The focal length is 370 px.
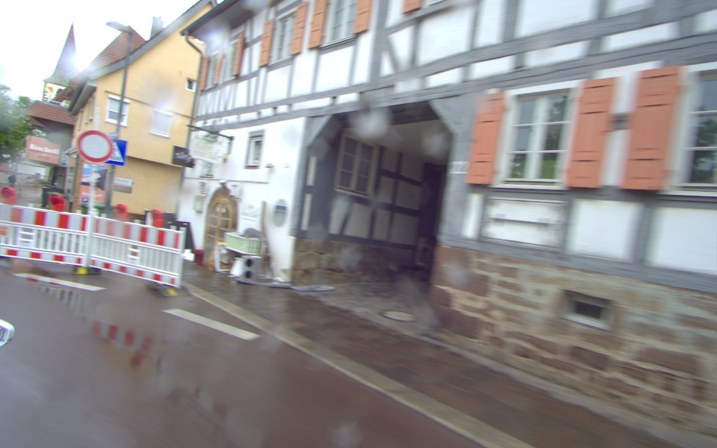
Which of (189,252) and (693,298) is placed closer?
(693,298)

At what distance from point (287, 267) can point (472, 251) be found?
4.31 metres

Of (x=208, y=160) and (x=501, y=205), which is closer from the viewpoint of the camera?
(x=501, y=205)

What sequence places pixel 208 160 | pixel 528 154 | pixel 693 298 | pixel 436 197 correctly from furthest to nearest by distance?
1. pixel 436 197
2. pixel 208 160
3. pixel 528 154
4. pixel 693 298

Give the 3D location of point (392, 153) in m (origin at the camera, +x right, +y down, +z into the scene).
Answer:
(0.85, -2.02, 9.56)

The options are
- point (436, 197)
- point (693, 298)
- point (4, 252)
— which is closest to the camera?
point (693, 298)

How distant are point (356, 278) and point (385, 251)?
1.18 m

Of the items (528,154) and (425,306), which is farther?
(425,306)

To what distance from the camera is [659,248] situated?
3.73 m

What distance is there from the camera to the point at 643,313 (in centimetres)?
378

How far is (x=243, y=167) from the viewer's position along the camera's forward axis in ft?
31.9

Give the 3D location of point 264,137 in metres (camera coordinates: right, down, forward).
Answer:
(-2.39, -2.32, 9.17)

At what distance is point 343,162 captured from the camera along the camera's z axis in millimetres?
8899

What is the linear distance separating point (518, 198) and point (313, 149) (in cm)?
466

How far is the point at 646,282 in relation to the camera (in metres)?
3.78

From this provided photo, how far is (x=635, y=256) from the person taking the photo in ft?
12.7

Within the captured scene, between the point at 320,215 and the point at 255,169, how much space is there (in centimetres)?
229

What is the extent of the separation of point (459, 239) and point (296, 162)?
433 centimetres

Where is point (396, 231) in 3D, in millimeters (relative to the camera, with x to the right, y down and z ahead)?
(995, -64, 9975)

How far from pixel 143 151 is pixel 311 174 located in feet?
46.1

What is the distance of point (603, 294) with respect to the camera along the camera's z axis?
13.2 ft

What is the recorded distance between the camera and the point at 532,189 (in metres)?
4.66

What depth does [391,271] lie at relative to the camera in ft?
31.7
